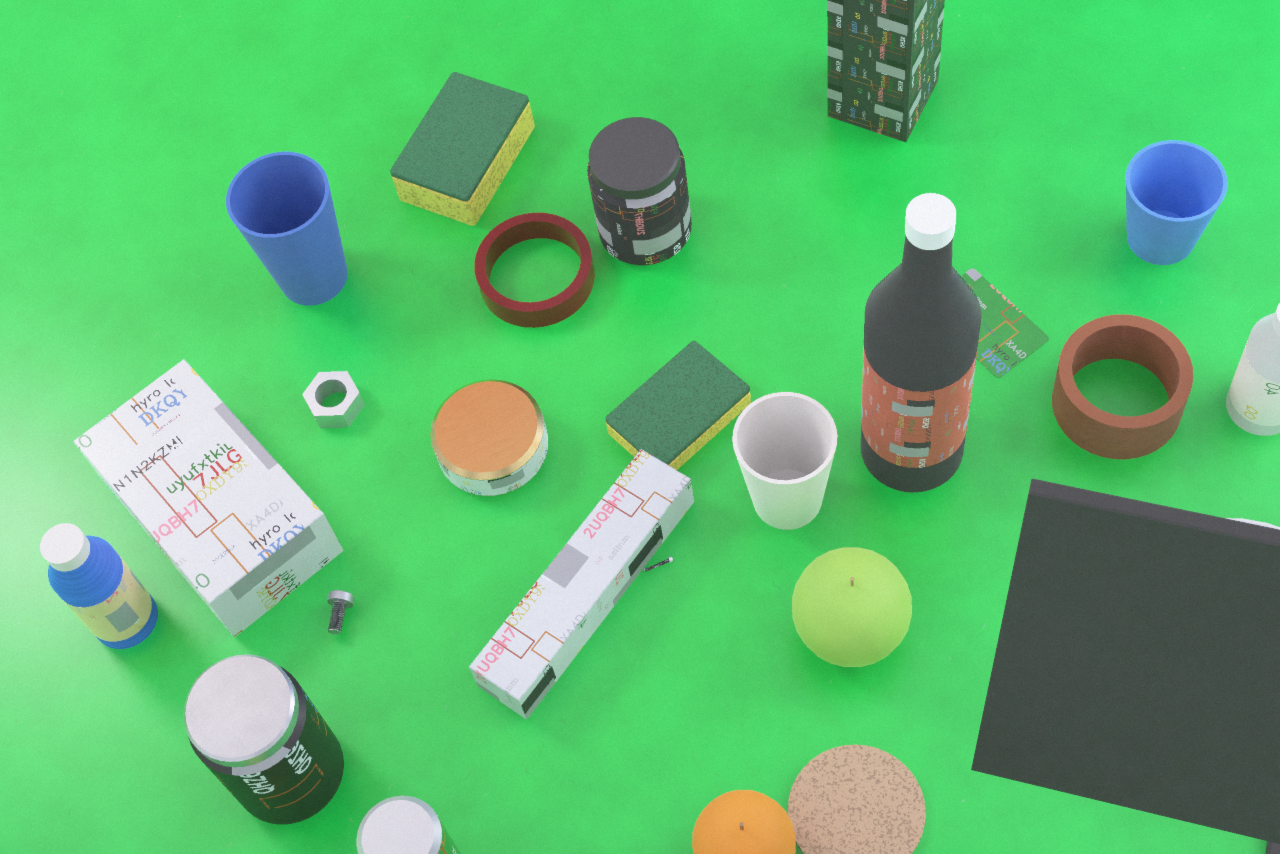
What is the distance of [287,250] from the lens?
1.418 m

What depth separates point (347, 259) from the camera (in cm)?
152.1

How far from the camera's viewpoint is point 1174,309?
4.696 feet

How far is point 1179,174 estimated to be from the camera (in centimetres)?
143.6

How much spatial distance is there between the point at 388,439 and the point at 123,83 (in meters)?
0.444

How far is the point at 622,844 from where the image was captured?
4.172 feet

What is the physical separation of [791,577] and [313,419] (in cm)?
39.2

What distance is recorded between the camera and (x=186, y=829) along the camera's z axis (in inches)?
51.33

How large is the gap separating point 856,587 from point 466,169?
1.597 feet

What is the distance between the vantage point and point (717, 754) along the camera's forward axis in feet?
4.251

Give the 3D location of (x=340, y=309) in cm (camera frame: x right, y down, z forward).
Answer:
(-23.9, -9.4, 149.9)

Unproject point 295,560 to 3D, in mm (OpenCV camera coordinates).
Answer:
(-249, 96, 1356)

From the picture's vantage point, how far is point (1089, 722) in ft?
3.344

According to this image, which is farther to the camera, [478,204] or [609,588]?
[478,204]

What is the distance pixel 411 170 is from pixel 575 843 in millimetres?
559

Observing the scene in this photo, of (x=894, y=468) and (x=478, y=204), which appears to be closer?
(x=894, y=468)

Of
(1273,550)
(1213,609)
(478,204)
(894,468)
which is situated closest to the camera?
(1273,550)

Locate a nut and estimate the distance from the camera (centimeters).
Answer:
(328,387), 145.3 centimeters
